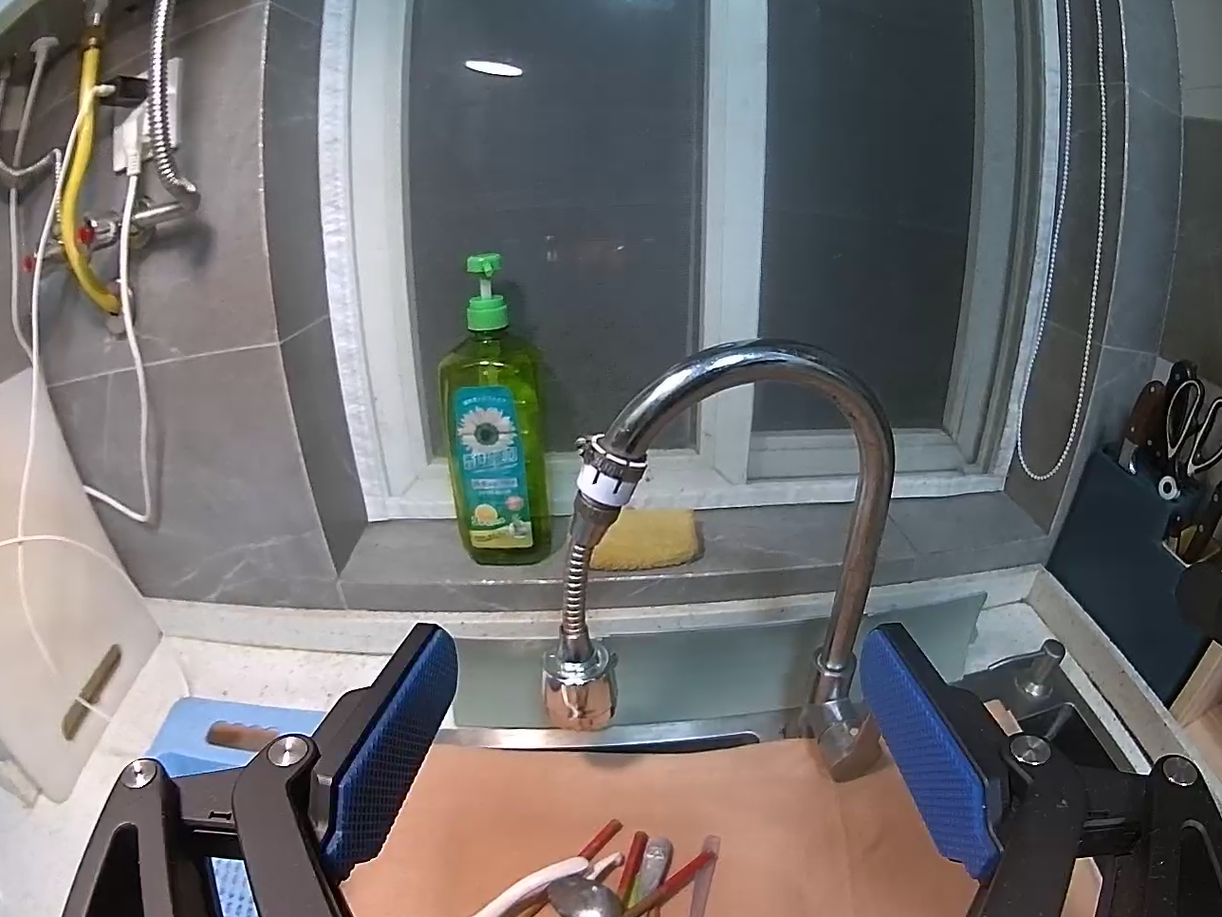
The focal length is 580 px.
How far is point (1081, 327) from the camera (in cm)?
52.1
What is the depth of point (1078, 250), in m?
0.502
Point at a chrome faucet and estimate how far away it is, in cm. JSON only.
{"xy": [614, 458], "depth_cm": 28.2}
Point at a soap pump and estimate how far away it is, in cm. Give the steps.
Pixel: (488, 377)
Edge pixels: (443, 411), (541, 406)
Apparent span = √((541 - 443)² + (411 - 406)²) = 98 px
True span ≈ 8.5 cm
Distance from the camera = focal length × true span / apparent span = 580 × 8.5 / 98 = 50.3 cm
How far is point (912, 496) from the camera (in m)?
0.679
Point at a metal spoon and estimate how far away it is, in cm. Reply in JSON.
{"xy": [587, 904], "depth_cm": 28.4}
